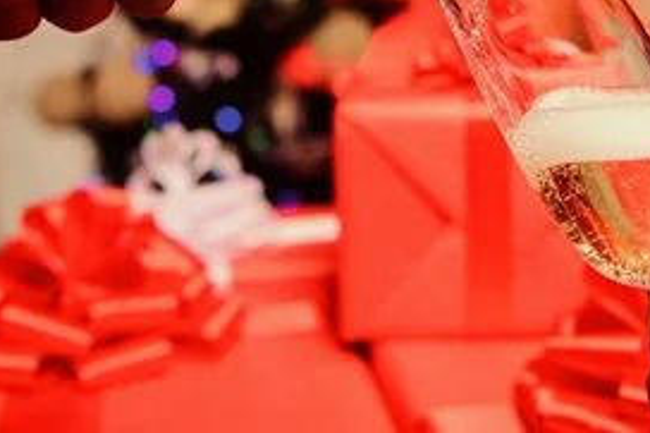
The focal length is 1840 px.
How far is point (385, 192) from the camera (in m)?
1.124
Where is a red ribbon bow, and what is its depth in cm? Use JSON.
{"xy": [75, 300], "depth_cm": 107.1}
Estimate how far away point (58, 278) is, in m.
1.091
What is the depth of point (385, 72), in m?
1.213
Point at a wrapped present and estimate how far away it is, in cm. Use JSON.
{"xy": [436, 204], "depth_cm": 111.9}
